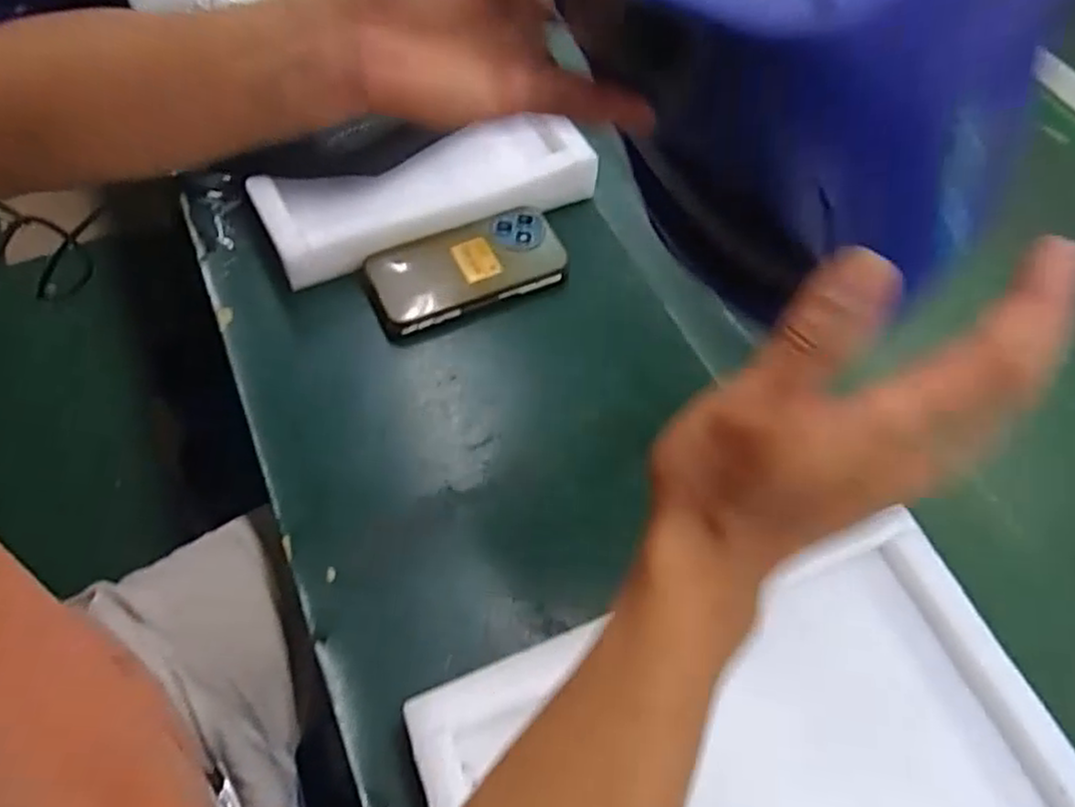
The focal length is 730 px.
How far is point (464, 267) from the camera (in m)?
0.597
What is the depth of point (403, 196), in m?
0.614
